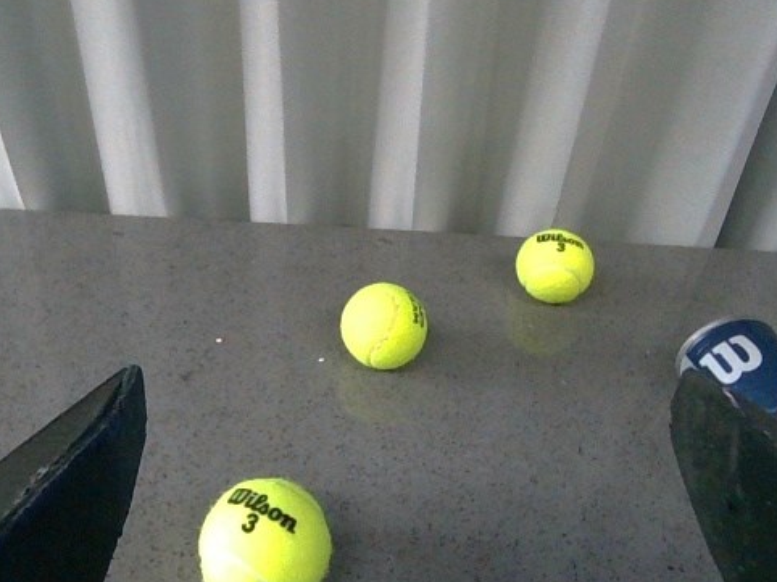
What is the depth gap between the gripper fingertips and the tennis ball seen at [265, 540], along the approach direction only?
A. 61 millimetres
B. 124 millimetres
B

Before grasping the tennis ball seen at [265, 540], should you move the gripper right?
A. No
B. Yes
A

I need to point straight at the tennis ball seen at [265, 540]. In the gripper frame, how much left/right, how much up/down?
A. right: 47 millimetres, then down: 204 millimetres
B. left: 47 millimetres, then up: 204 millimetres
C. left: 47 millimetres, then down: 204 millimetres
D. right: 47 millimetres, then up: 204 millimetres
C

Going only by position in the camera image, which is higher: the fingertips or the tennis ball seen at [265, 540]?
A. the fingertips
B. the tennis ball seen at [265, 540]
A

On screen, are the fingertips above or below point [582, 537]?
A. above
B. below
A

